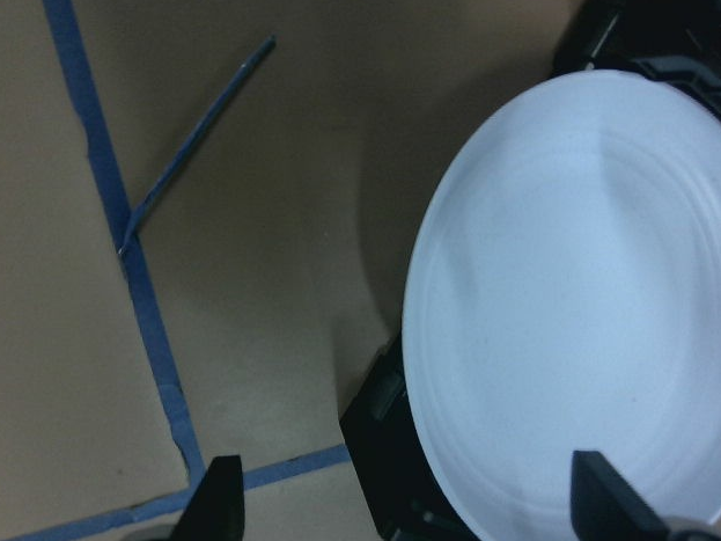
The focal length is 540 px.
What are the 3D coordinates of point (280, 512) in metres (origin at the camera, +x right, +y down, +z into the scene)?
(-0.040, 0.122, 0.270)

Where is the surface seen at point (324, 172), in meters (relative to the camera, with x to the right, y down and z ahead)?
(-0.016, -0.043, 0.233)

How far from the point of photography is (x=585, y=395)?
25.2cm

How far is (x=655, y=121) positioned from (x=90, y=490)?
0.976 feet

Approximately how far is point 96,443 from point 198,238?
104 millimetres

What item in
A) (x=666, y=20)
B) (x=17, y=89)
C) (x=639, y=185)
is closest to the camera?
(x=17, y=89)

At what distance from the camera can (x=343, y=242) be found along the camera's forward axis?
0.243 metres

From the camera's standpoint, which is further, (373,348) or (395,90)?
(373,348)

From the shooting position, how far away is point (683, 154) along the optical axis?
9.41 inches

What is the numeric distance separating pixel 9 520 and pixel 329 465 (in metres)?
0.145

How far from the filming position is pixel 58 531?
0.244 m

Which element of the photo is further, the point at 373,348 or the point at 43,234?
the point at 373,348

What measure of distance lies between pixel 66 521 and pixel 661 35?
0.339 meters

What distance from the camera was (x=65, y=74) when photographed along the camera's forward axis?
0.202 meters

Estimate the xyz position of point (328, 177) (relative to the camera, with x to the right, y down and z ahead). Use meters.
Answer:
(-0.014, -0.040, 0.234)

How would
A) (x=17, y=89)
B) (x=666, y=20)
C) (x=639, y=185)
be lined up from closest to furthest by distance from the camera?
(x=17, y=89) → (x=666, y=20) → (x=639, y=185)

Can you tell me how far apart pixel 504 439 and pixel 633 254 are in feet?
0.354

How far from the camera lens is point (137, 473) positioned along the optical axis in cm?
24.7

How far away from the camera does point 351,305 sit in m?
0.251

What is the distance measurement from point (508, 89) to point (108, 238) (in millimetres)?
185

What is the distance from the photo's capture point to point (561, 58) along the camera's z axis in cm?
24.0

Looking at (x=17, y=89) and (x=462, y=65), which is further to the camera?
(x=462, y=65)

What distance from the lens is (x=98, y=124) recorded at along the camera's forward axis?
0.209 m
